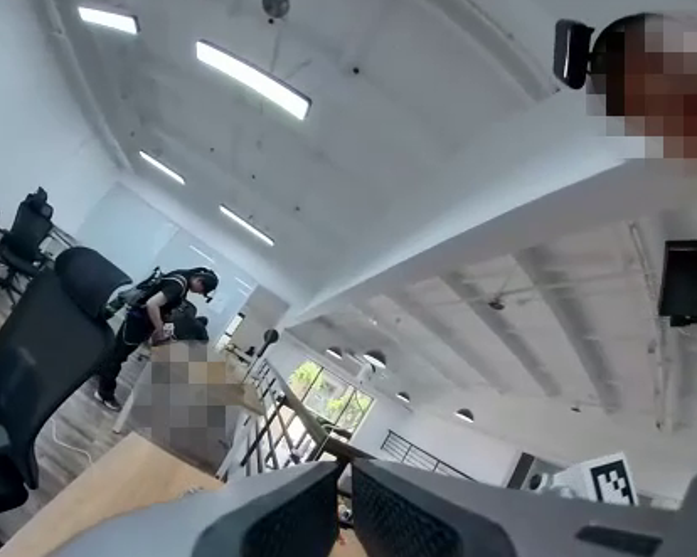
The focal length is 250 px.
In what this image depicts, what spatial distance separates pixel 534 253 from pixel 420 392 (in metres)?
5.17

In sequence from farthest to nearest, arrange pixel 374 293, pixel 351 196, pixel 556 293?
pixel 351 196 > pixel 556 293 > pixel 374 293

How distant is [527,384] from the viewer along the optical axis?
182.23 inches

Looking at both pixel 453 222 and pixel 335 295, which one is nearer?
pixel 453 222

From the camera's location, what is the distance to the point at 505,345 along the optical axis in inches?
161.85

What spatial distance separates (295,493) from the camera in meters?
0.06

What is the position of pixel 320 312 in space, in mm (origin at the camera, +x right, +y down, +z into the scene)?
(-447, 534, 4039)

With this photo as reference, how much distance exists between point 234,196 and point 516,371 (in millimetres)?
7091

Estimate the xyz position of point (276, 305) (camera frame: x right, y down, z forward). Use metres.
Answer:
(-1.649, 0.593, 5.714)

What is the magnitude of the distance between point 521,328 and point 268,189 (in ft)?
17.23

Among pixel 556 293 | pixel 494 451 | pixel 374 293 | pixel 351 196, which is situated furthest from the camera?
pixel 494 451

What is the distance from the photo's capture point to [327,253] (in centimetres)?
548.3

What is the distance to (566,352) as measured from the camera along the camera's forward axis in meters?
3.37

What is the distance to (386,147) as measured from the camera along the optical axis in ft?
9.48

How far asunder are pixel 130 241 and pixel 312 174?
4.02 metres

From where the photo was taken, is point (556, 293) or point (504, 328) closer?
point (556, 293)

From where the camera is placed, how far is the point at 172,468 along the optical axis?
0.53 metres

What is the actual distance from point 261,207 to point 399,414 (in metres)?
6.26

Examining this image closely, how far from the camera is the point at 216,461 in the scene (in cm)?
181.7

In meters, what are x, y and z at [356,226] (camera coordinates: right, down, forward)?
(0.130, -0.898, 4.405)

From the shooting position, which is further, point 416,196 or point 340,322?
point 340,322

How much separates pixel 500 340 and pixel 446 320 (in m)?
1.09

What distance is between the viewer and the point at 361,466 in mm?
84
